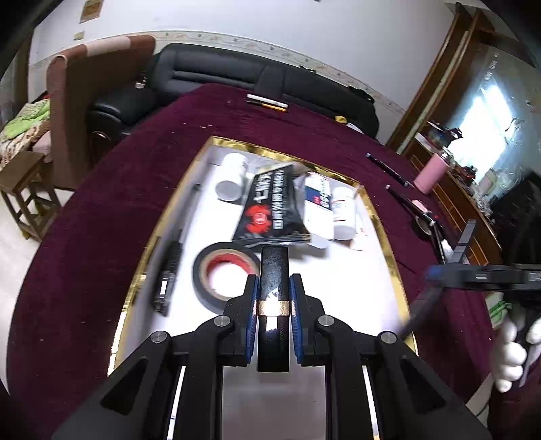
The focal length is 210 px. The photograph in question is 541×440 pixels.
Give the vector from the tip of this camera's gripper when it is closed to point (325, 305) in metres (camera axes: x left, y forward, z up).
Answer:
(-0.051, 0.048, -0.036)

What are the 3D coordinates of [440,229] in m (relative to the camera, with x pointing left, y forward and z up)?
(-0.383, 0.355, -0.003)

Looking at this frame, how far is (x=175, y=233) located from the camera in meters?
0.164

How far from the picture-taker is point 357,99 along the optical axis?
51.75 inches

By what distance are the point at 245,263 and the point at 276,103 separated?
1.821 ft

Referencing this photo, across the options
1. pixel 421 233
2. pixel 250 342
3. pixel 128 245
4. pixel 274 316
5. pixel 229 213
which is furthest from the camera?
pixel 421 233

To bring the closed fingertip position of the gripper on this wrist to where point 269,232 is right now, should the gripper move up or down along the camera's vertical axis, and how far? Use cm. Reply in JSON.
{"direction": "up", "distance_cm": 3.1}

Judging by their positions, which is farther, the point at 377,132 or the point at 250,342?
the point at 377,132

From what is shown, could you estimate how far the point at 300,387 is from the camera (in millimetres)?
124

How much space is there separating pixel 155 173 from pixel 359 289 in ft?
0.878

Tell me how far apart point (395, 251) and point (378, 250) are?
8.7cm

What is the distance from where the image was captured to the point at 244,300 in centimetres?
9.2

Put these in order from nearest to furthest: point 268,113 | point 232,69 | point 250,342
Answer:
point 250,342 → point 268,113 → point 232,69

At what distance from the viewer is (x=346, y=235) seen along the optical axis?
0.749 feet

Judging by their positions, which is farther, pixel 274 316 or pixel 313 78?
pixel 313 78

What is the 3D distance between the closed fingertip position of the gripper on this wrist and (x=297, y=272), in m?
0.067

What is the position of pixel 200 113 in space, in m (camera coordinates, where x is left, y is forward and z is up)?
(0.143, 0.355, 0.231)

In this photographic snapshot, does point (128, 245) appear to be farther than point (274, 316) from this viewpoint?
Yes

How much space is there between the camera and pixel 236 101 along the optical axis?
0.466 m

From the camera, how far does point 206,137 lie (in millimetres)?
301

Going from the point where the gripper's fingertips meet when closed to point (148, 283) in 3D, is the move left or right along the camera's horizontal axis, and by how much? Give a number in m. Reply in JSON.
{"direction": "left", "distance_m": 0.082}

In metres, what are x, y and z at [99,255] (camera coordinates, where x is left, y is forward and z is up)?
(0.148, 0.133, -0.023)

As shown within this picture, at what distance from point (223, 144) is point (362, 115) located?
1597 mm

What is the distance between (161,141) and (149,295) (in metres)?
0.238

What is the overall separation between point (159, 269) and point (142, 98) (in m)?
1.316

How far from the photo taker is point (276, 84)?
1.176m

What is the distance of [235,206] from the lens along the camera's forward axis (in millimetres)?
220
